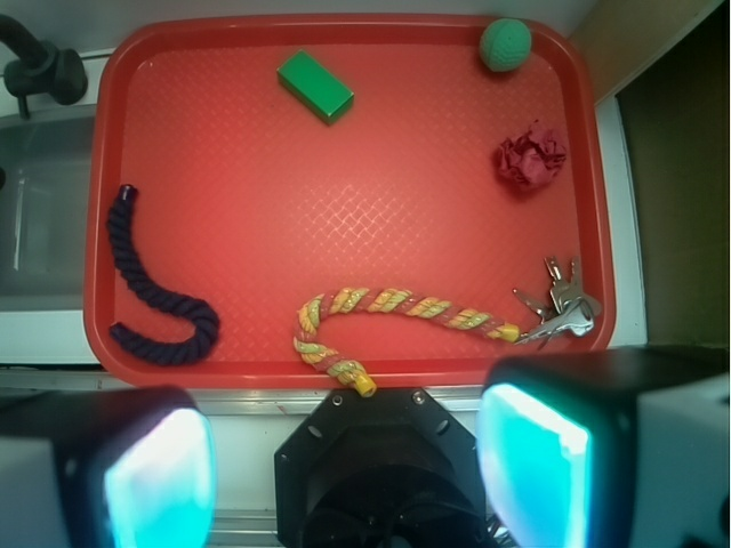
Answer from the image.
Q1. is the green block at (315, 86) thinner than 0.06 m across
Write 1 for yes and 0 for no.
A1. 1

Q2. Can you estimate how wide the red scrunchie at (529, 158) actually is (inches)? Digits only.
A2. 2.3

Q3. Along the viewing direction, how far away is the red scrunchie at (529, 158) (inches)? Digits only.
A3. 11.2

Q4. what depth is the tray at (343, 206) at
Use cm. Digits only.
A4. 30.1

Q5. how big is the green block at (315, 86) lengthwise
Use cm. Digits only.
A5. 6.4

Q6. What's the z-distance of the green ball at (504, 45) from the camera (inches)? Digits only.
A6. 11.3

